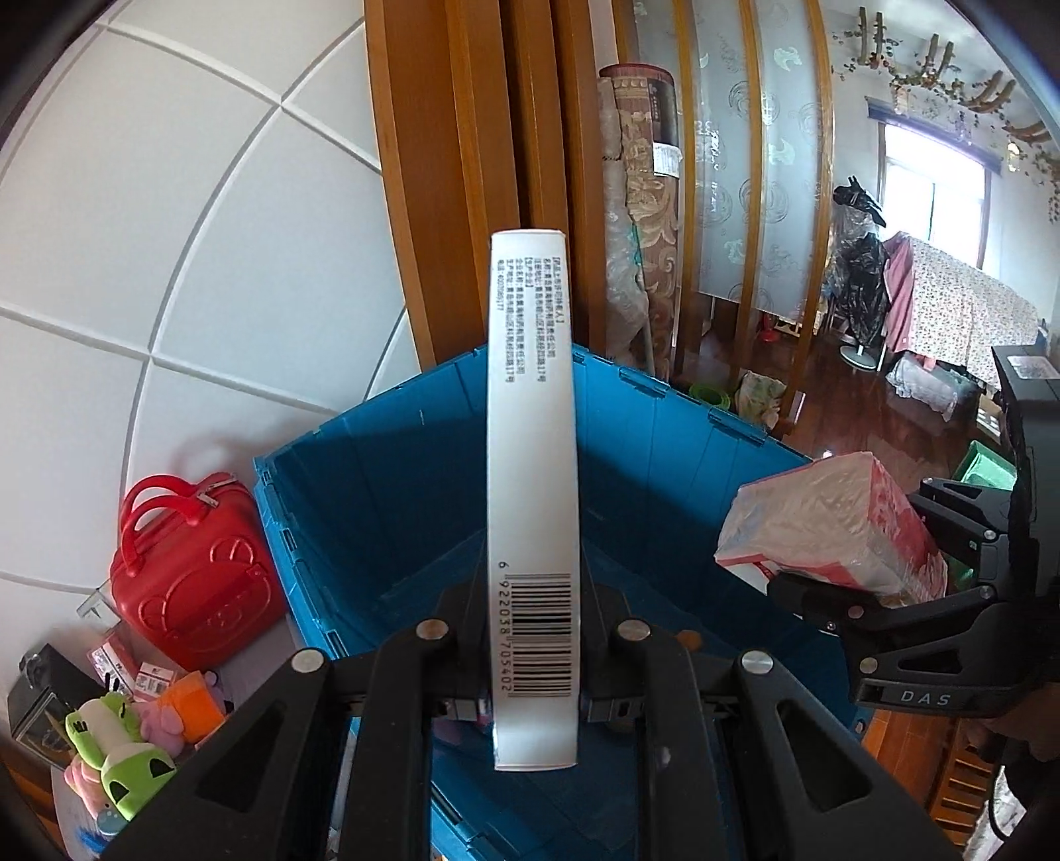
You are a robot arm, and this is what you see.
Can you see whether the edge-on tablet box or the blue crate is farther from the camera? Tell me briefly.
The farther one is the blue crate.
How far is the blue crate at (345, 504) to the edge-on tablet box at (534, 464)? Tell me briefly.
Roughly 0.453 m.
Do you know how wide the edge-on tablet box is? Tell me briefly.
I'd put it at 0.019 m.
